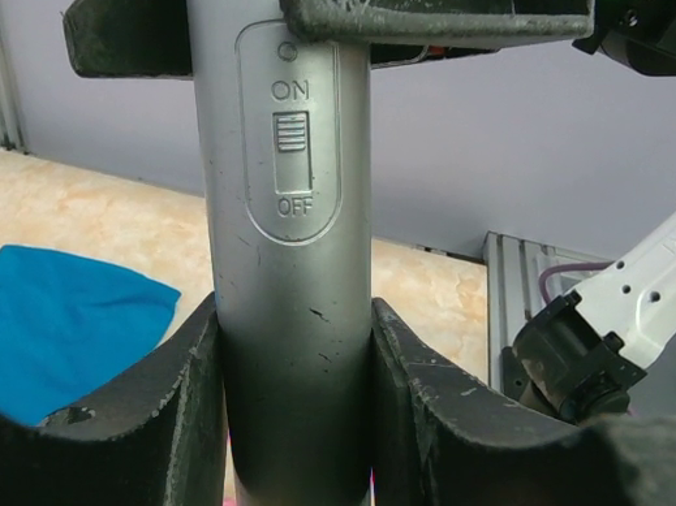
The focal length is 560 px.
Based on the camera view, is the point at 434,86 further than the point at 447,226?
No

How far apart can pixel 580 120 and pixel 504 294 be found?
0.734 feet

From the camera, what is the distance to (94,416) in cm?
7.2

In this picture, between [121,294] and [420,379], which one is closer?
[420,379]

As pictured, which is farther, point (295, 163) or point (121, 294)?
point (121, 294)

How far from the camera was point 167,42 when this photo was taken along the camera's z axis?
0.120 metres

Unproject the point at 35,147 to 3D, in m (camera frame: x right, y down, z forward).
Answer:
(-0.476, -0.166, 0.848)

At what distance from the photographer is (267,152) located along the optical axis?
0.326 feet

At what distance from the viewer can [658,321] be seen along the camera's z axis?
42.2 cm

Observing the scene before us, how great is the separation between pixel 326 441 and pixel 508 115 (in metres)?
0.638

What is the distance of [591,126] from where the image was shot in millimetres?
676

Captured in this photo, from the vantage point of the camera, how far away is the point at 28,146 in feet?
2.780

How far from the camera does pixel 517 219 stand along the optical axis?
0.773m

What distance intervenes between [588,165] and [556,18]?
2.138 ft

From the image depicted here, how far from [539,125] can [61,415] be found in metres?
0.696

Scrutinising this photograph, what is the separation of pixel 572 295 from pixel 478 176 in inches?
12.34

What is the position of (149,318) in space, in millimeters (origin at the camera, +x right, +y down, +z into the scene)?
(-192, 66, 561)

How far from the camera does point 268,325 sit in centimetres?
10.9

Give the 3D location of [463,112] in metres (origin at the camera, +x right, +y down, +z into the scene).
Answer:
(0.150, -0.171, 0.690)

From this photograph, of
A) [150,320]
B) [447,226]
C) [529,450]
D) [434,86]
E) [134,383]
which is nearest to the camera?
[529,450]

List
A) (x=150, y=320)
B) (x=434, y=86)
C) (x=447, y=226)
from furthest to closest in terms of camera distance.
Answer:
(x=447, y=226)
(x=434, y=86)
(x=150, y=320)

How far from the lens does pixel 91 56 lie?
0.352 ft

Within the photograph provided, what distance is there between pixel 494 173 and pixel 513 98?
0.104 meters
